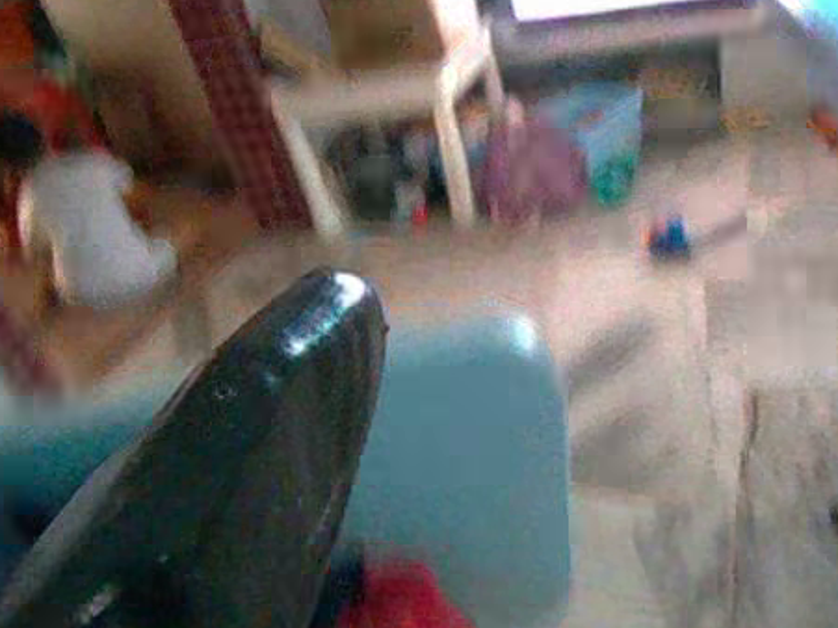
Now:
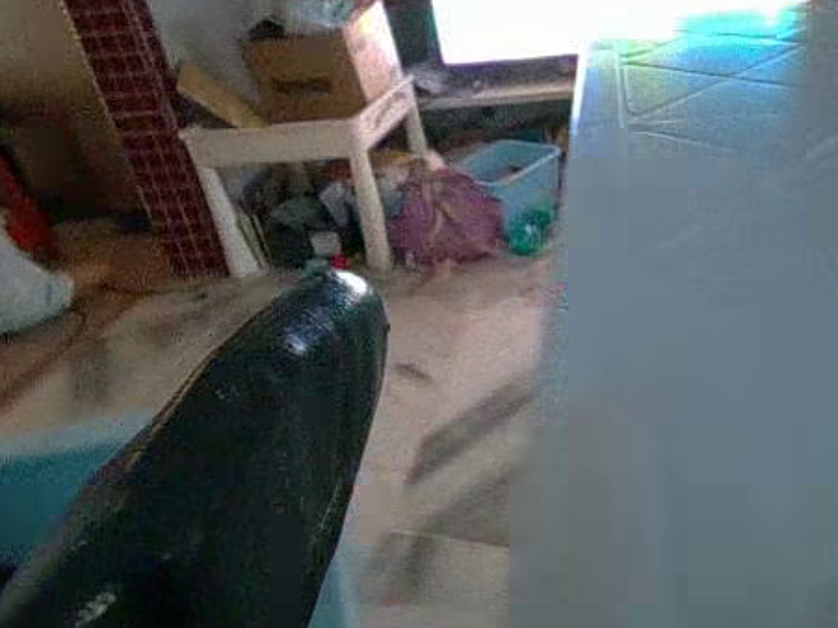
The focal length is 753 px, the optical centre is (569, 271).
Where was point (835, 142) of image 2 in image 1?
out of view
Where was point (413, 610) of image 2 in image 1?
hidden
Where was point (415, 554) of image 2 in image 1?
hidden
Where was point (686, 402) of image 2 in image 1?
out of view
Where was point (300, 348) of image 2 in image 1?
on the gripper
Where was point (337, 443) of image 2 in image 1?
on the gripper
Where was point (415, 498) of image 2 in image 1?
hidden
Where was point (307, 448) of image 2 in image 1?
on the gripper
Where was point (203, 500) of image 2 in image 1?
on the gripper
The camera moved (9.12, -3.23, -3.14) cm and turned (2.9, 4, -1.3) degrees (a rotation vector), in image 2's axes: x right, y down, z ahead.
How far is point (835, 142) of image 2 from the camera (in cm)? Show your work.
In image 1: out of view, so can't triangulate
Depth by eye ≈ 31.2 cm
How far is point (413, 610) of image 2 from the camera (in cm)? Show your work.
In image 1: hidden, so can't triangulate
Depth by eye ≈ 103.4 cm
